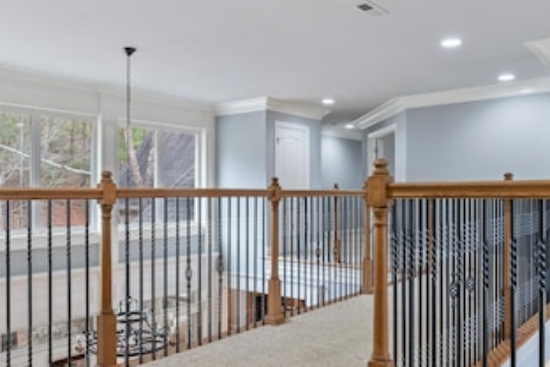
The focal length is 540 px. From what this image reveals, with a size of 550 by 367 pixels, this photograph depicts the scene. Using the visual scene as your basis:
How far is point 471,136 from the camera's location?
714cm

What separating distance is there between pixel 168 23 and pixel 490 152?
14.9 ft

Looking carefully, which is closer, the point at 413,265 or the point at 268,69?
the point at 413,265

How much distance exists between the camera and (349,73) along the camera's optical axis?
20.4 feet

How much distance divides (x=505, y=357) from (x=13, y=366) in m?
4.95

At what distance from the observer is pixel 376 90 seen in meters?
7.21

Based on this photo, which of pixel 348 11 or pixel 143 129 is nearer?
pixel 348 11

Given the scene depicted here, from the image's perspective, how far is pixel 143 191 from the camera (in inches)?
123

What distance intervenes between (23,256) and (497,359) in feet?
16.8

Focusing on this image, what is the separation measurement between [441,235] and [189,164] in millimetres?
5916

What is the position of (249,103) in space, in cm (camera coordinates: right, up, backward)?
(-38, 117, -790)

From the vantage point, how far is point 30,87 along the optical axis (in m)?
6.21

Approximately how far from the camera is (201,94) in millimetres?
7449

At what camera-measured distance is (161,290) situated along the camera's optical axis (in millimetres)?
7336

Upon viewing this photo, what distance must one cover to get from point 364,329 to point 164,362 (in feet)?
5.01

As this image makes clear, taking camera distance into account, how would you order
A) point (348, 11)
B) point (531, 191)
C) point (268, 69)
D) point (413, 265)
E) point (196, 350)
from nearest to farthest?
1. point (531, 191)
2. point (413, 265)
3. point (196, 350)
4. point (348, 11)
5. point (268, 69)

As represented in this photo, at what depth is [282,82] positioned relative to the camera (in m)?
6.65

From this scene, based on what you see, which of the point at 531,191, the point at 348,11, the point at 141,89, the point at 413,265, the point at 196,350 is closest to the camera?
the point at 531,191

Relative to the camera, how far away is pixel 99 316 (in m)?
2.87

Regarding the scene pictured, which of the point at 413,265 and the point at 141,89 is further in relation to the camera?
the point at 141,89

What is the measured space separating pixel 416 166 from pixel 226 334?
15.5 ft

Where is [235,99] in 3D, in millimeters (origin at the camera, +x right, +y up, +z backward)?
(-582, 1213, -7867)

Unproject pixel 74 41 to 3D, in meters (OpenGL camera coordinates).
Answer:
(-1.82, 1.29, -4.90)
